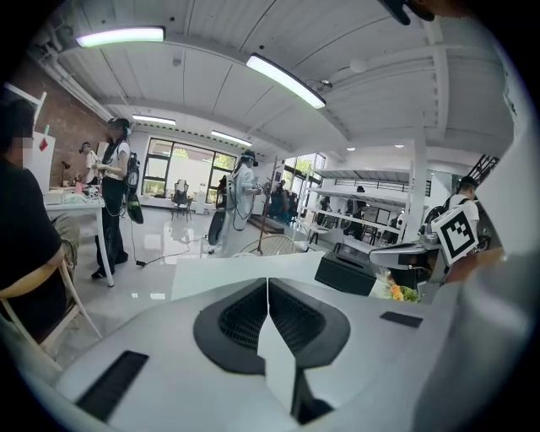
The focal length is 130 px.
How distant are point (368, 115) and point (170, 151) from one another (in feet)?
18.672

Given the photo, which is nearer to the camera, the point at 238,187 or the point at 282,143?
the point at 238,187

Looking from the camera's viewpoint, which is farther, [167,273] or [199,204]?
[199,204]

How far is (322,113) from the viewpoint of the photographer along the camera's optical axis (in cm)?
174.5

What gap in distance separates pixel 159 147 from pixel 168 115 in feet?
4.982

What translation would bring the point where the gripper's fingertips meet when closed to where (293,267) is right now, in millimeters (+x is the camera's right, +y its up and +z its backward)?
(98, -164, -404)

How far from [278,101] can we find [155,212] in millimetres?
4494

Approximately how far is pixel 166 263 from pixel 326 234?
8.063 feet

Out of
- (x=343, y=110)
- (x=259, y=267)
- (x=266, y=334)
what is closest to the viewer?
(x=266, y=334)

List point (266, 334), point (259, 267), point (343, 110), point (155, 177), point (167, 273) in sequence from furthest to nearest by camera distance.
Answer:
1. point (155, 177)
2. point (343, 110)
3. point (167, 273)
4. point (259, 267)
5. point (266, 334)

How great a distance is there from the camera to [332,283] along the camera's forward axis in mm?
395

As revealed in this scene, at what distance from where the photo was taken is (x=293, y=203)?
5.062 meters

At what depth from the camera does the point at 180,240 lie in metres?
2.048

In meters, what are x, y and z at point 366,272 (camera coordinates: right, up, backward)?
(0.322, -0.184, -0.336)

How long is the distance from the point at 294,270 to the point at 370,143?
9.914ft

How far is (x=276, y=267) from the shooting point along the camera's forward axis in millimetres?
500

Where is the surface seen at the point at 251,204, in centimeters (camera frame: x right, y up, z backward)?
(-21.8, 15.8, -158.6)

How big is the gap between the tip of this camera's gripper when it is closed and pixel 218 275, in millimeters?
336

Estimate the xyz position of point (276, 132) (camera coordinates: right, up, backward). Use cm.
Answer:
(22.3, 234.1, -314.0)

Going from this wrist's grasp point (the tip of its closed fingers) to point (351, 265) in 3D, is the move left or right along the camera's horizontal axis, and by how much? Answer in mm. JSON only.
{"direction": "right", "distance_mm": 284}

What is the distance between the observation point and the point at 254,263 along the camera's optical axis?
496 millimetres

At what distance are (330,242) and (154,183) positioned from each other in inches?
220.87

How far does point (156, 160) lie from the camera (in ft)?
11.283

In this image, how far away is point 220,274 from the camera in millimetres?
376

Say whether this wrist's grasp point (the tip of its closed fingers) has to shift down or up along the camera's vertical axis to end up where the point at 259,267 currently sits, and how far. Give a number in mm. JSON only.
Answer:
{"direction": "down", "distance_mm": 143}

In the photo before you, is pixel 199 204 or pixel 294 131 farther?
pixel 199 204

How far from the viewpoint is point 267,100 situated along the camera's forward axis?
6.291 feet
